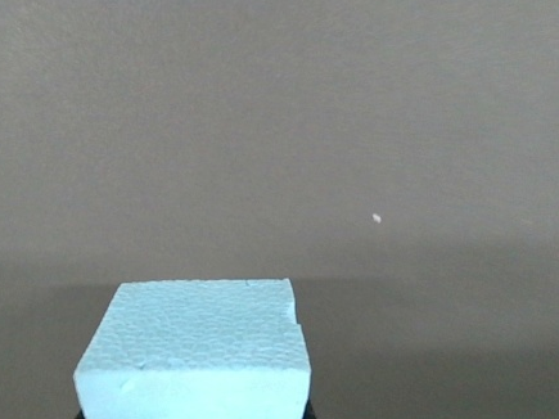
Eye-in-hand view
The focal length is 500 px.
distance camera point <21, 360>
Answer:
approximately 23.9cm
What's the depth of the blue block near <194, 363> in this frame?
Answer:
approximately 11.5cm
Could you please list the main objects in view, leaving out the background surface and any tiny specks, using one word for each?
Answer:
Block
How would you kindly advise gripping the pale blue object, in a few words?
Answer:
Gently, to avoid denting it
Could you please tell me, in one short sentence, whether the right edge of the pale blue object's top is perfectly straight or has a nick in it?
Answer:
It has a small nick near the far right corner.
Depth of point <332, 384> from the viewer?
Answer:
approximately 26.1cm
